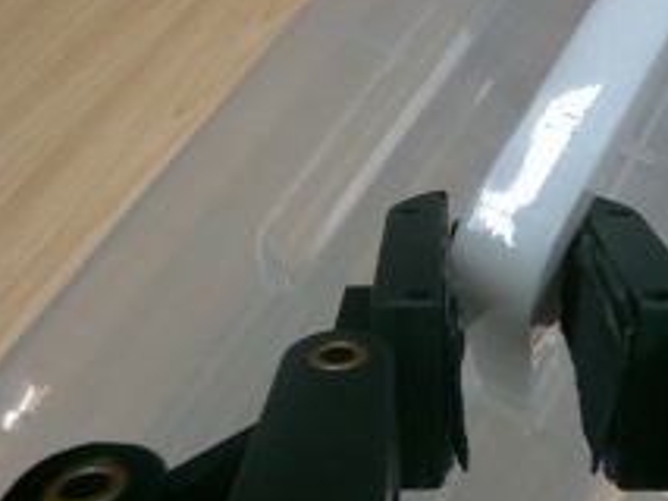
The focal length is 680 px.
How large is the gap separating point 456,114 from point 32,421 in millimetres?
252

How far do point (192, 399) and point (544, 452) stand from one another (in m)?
0.162

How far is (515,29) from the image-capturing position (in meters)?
0.383

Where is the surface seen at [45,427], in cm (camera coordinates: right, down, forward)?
(-12.6, 7.9, 32.8)

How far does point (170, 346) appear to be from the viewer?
336 millimetres

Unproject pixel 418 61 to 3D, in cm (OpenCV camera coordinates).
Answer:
(4.8, -10.6, 38.1)

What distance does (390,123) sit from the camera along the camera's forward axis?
0.368 meters

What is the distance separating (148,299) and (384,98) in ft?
0.520

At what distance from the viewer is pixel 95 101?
38.9 centimetres

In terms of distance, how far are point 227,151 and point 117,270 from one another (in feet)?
0.264

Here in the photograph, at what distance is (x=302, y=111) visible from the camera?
0.375 meters

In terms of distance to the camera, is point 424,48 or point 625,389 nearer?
point 625,389

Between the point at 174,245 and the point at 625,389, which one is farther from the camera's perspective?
the point at 174,245

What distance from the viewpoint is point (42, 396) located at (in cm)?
33.3

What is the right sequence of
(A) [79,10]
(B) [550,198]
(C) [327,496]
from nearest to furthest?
1. (C) [327,496]
2. (B) [550,198]
3. (A) [79,10]

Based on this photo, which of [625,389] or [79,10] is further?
[79,10]

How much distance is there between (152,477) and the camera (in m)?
0.064

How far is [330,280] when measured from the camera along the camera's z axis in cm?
33.9

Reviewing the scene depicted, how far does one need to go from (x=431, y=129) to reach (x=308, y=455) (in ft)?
1.042

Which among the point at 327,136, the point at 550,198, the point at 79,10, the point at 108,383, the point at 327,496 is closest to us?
the point at 327,496

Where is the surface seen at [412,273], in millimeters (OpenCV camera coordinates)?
(10, 3, 88)

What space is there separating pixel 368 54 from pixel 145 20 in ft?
0.414

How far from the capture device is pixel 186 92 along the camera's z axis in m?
0.386
